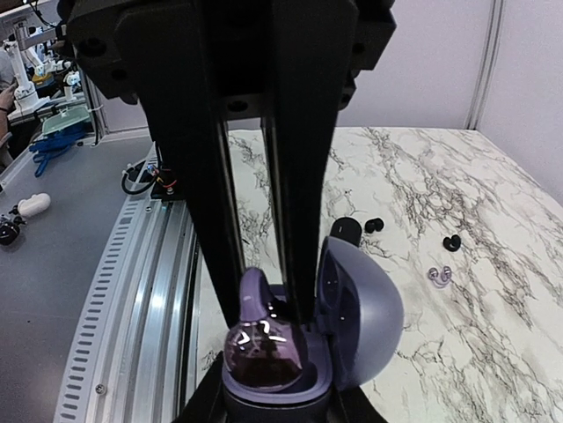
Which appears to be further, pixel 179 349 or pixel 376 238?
pixel 376 238

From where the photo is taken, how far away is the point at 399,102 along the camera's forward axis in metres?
0.710

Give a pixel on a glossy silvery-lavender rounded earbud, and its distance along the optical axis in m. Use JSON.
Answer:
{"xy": [259, 335], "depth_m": 0.061}

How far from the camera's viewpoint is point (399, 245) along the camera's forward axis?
377 millimetres

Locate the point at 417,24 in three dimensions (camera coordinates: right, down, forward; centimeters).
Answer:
(34.5, -44.5, 58.2)

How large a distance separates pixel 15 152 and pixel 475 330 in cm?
173.5

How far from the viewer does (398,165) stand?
0.538 meters

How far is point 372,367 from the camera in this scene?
57mm

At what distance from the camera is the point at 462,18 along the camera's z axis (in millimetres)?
570

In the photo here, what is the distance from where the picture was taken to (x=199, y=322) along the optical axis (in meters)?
0.293

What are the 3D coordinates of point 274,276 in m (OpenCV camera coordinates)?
(0.001, 0.076, 0.342)

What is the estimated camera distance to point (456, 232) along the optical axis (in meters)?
0.392

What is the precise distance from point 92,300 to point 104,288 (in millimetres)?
22

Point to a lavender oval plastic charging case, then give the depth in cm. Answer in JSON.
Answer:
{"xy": [344, 326], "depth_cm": 6.6}

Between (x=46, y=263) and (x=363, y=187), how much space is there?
1.656 ft

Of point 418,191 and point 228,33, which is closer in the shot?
point 228,33

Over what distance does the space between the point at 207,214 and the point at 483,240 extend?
456 millimetres

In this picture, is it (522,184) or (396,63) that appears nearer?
(522,184)

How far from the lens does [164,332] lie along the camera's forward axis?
28.3cm
